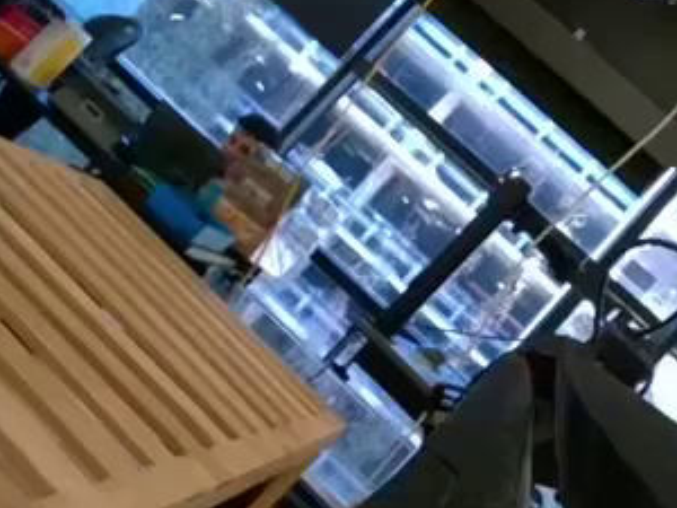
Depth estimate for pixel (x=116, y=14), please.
It's about 332 centimetres away.

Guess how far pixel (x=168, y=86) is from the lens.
The camera is 342 centimetres from pixel (x=168, y=86).

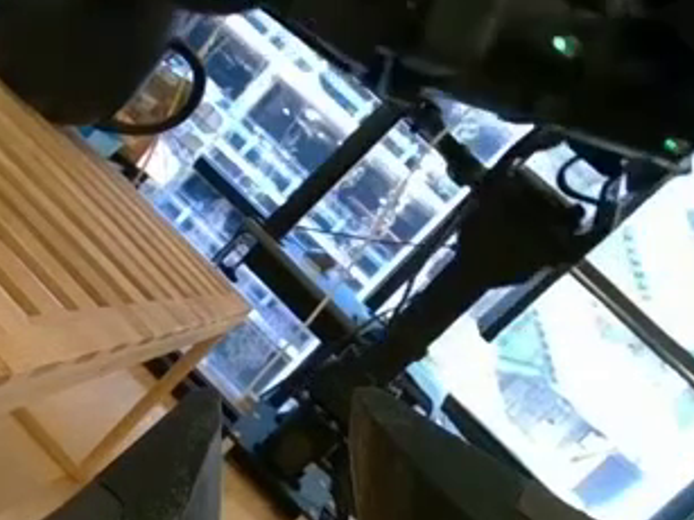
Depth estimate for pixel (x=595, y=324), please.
It's about 339 centimetres away.

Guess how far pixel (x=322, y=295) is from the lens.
The camera is 125 centimetres from pixel (x=322, y=295).

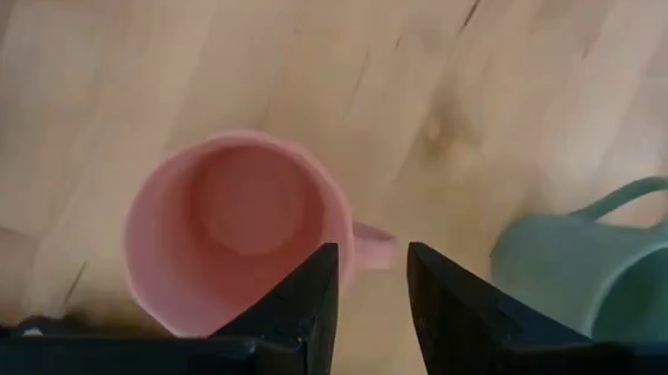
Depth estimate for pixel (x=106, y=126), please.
It's about 22 centimetres away.

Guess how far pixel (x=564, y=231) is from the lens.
The camera is 23 centimetres from pixel (x=564, y=231).

